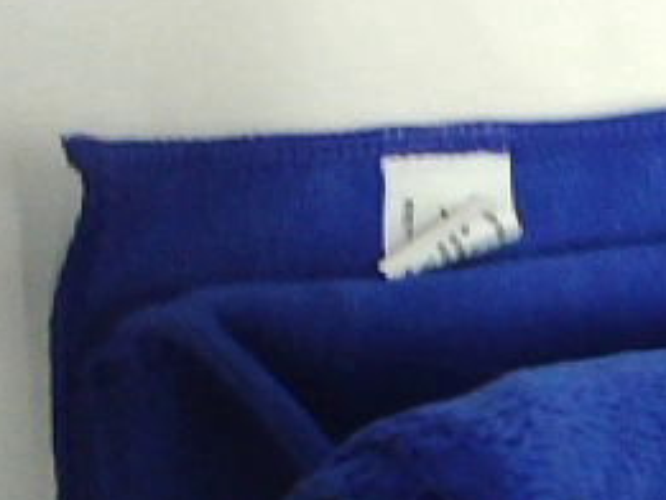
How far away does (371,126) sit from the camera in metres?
0.23

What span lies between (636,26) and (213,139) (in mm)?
89

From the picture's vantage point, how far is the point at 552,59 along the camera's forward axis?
9.50 inches

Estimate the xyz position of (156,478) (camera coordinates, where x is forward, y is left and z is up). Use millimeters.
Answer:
(197, 26, -35)

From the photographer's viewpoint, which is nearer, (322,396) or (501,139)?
(322,396)

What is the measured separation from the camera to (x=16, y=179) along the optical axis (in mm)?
212

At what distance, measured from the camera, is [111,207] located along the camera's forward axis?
0.698 feet

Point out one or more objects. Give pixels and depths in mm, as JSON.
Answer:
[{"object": "small white tag", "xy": [442, 213], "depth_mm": 227}]

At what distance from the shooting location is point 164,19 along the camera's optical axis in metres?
0.22

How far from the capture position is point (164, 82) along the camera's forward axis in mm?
221

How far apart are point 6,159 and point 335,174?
53 mm

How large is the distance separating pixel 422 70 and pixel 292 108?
2.6cm

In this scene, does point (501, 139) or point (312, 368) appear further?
point (501, 139)

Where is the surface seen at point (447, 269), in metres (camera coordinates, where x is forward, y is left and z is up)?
(0.224, -0.020, -0.003)

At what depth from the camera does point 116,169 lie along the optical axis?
21.3 centimetres

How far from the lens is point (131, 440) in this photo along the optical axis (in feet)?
0.66

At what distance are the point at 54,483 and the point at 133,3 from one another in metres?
0.08
